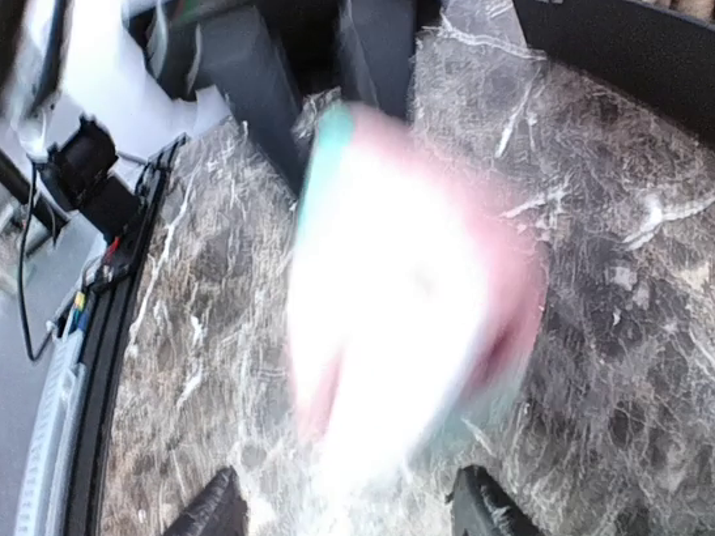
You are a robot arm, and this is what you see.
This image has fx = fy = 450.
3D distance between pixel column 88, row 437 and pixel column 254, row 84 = 307 mm
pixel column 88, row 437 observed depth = 284 mm
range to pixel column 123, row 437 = 265 mm
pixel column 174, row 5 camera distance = 101 mm
